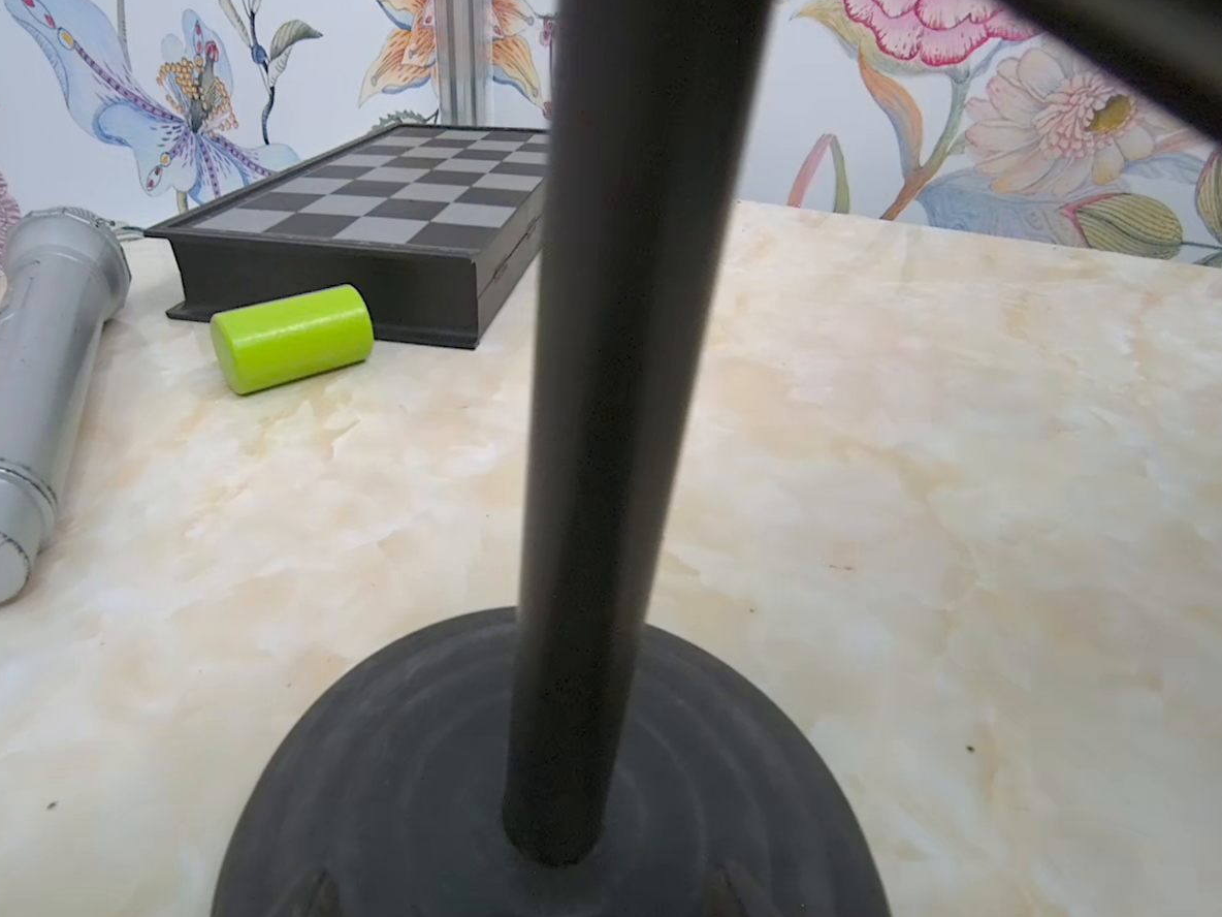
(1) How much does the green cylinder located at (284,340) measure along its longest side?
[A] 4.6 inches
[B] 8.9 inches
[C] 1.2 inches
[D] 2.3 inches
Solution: D
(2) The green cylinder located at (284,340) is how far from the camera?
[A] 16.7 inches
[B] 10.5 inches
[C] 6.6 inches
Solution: B
